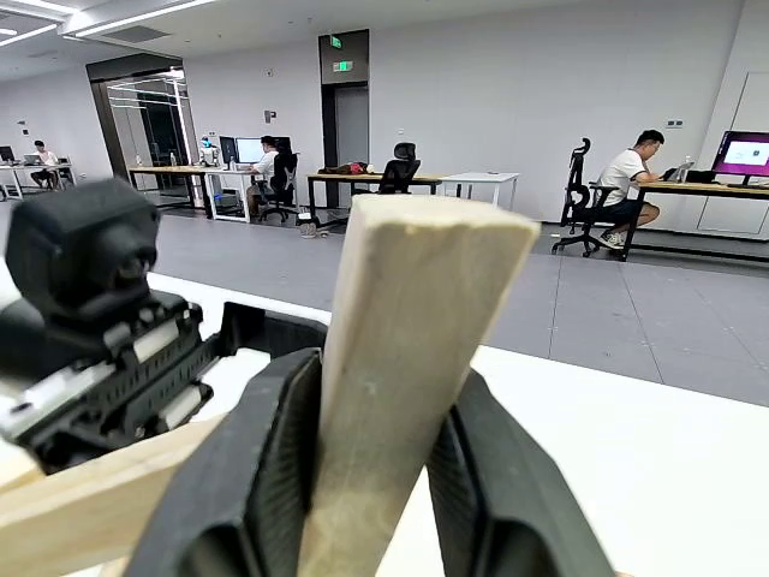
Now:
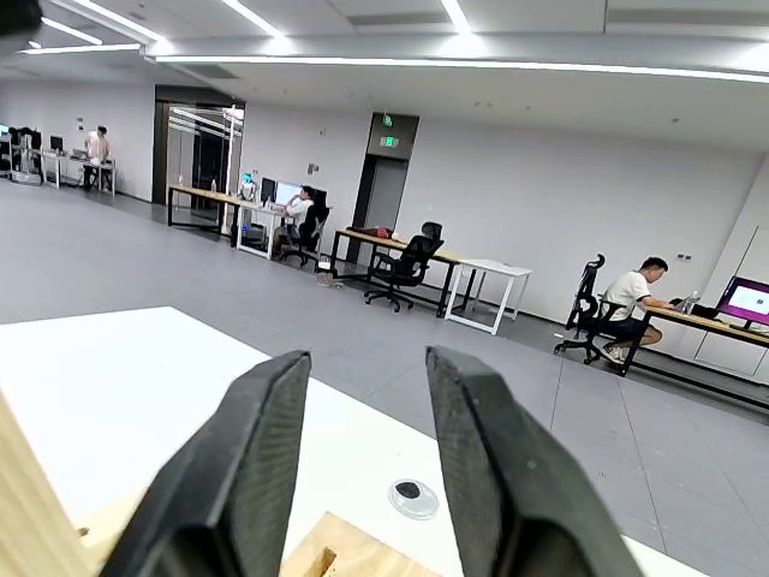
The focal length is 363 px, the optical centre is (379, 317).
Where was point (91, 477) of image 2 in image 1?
hidden
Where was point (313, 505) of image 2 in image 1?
hidden
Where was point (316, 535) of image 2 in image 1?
hidden
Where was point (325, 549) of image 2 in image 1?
hidden
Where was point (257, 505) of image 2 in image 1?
on the gripper
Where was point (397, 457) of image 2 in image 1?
hidden
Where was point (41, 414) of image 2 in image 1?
hidden
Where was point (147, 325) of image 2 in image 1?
hidden
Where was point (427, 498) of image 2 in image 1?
hidden
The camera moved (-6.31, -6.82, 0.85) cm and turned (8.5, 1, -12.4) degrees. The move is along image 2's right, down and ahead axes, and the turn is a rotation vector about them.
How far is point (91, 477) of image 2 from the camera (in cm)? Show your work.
In image 1: hidden, so can't triangulate
Depth by eye ≈ 33.8 cm
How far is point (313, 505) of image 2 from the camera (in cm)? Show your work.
In image 1: hidden, so can't triangulate
Depth by eye ≈ 35.0 cm
